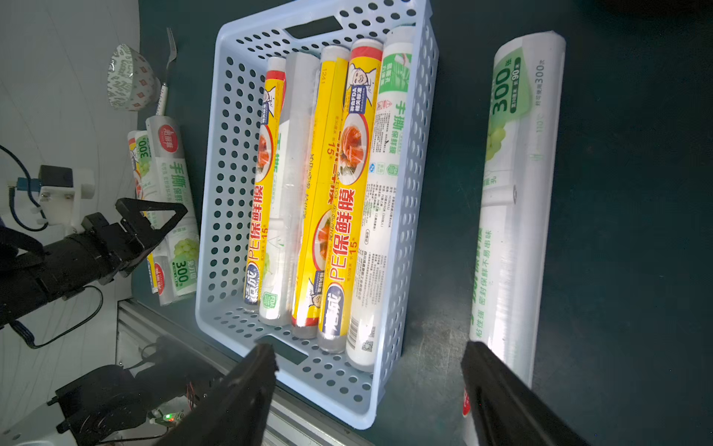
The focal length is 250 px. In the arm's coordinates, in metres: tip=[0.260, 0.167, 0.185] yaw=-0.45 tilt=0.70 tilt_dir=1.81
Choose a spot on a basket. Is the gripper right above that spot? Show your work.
Basket: pixel (345, 391)
Where the gripper would land: (450, 284)
Gap right in the image ≈ -0.082 m
Gap up in the image ≈ -0.088 m
Image right, in the arm's axes = (cos(yaw), sin(yaw)) = (cos(-0.45), sin(-0.45)) = (0.900, -0.435)
Image up, in the arm's axes = (-sin(yaw), cos(yaw)) = (0.435, 0.900)
Move = gap right × image right + gap up × image up = -0.082 × (0.900, -0.435) + (-0.088) × (0.435, 0.900) = (-0.112, -0.044) m
Goal = tip + move = (0.260, 0.167) + (-0.112, -0.044) = (0.148, 0.123) m
Distance to move = √((-0.112)² + (-0.044)²) = 0.120 m
Lined up (within 0.02 m)? 0.120 ≥ 0.02, so no
